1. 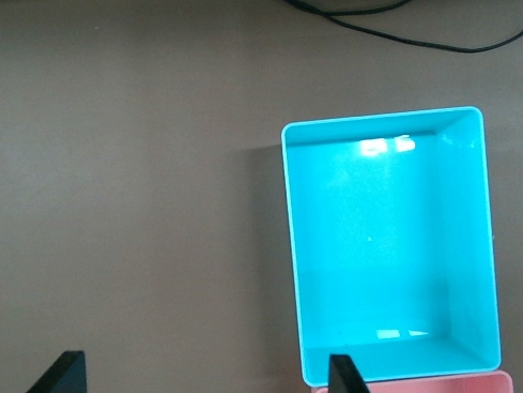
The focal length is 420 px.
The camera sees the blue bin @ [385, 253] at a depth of 59.9 cm.
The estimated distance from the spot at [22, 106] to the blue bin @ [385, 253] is 56.7 cm.
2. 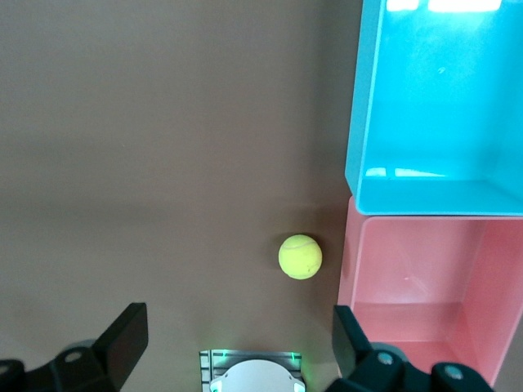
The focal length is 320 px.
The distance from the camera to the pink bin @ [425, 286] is 53.7 cm.
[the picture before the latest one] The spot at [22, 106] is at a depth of 58.7 cm.
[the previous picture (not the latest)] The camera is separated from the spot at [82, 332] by 58.0 cm.
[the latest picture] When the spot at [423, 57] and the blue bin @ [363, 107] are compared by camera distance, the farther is the spot at [423, 57].
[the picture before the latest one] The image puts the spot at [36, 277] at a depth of 58.0 cm.
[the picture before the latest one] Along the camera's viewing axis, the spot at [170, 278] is 58.7 cm out.
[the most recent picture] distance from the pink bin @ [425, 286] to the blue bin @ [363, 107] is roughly 35.7 cm
